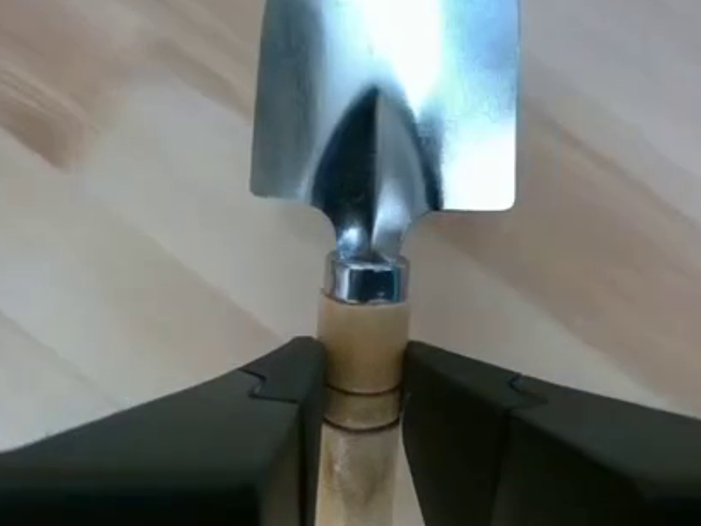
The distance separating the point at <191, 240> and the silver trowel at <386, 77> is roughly 68 millimeters.
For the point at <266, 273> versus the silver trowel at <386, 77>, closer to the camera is the silver trowel at <386, 77>.
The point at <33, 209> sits 139 millimeters from the camera.
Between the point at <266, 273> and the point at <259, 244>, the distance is 7 millimeters.
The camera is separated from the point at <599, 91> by 123 millimeters.
